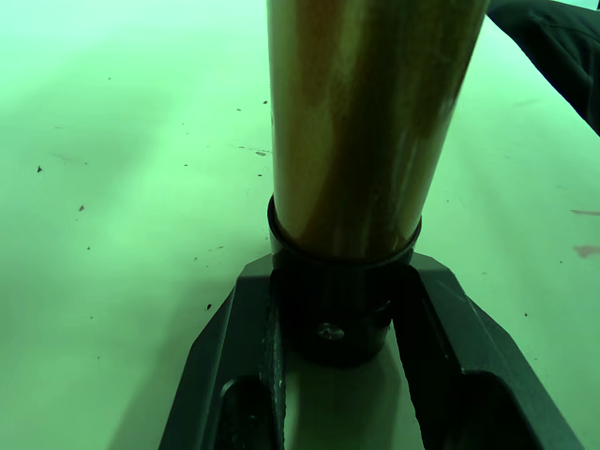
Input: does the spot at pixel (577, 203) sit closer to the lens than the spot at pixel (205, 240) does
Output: no
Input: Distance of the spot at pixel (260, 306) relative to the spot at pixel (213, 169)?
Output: 9 cm
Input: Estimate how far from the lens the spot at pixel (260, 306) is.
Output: 7 cm
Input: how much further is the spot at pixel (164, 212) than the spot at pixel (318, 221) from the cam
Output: 6 cm
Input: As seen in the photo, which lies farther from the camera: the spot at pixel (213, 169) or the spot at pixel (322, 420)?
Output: the spot at pixel (213, 169)
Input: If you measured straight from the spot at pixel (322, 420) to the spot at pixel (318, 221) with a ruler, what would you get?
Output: 5 cm
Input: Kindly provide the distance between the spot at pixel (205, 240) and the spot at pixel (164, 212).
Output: 2 cm
